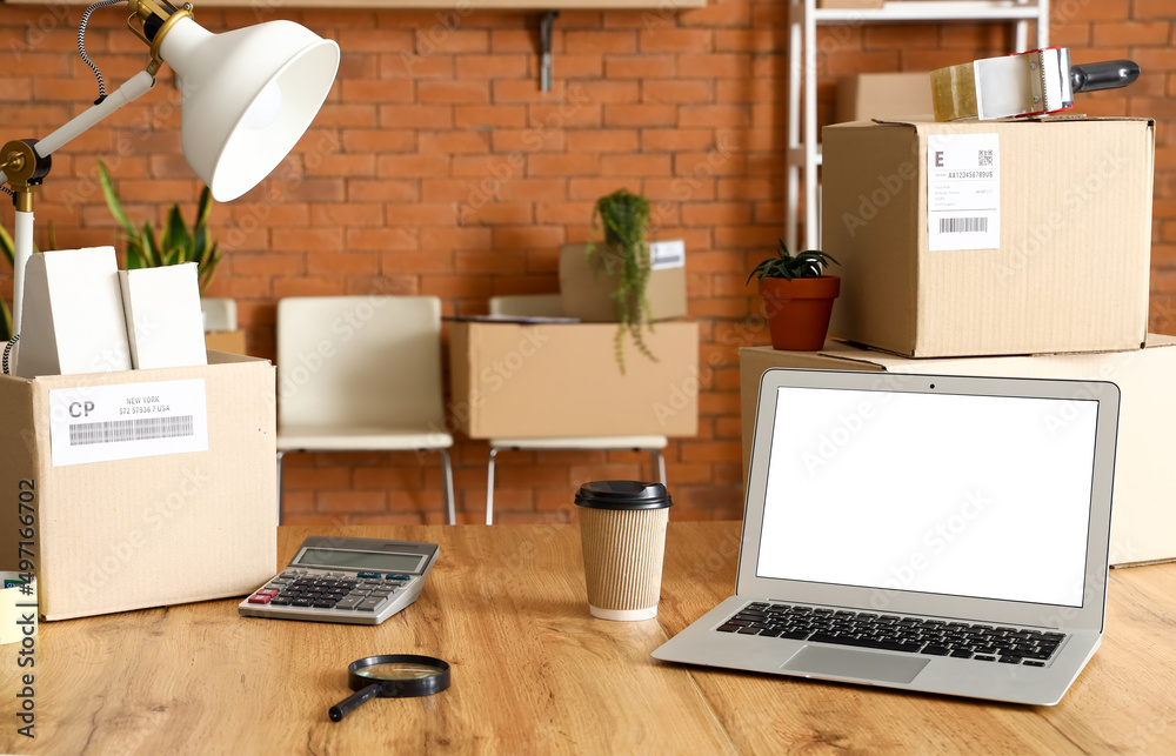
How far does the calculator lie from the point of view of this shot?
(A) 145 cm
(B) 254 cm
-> A
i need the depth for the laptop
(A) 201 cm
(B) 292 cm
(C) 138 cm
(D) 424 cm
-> C
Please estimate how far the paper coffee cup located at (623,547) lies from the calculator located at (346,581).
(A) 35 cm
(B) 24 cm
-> B
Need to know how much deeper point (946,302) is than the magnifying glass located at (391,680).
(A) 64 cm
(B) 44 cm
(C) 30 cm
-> C
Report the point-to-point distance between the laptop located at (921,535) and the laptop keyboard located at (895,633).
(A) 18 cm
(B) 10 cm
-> B
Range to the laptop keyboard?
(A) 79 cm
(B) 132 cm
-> B
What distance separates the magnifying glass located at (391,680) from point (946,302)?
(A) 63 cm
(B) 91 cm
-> A
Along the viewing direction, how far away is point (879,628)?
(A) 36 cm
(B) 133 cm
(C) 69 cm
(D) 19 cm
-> B
